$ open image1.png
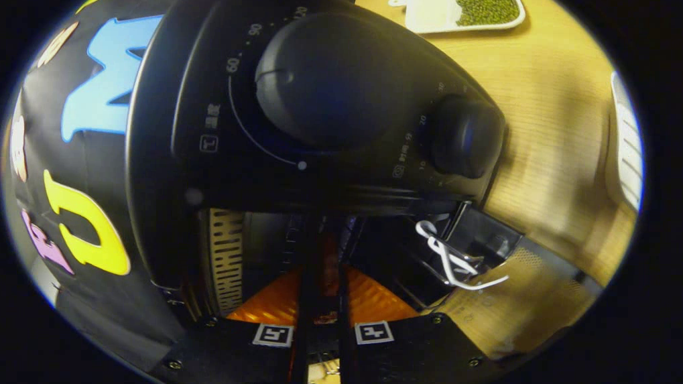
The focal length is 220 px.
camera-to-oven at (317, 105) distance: 2 inches.
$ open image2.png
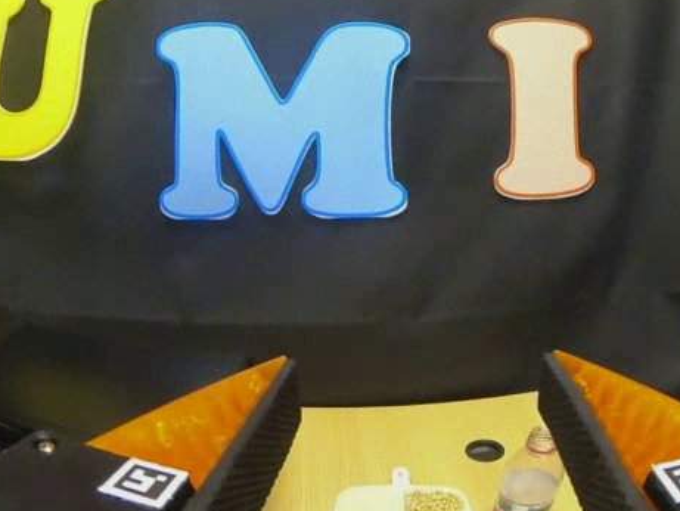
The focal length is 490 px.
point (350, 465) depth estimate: 23 inches.
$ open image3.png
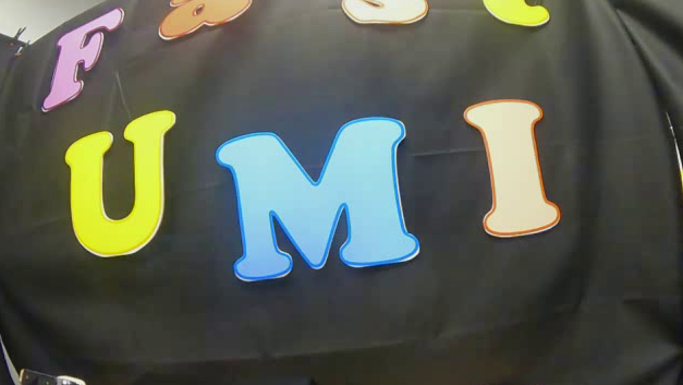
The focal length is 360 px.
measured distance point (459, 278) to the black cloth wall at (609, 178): 16 inches.
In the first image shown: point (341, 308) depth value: 3 inches.
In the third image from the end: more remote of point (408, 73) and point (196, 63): Point (408, 73).
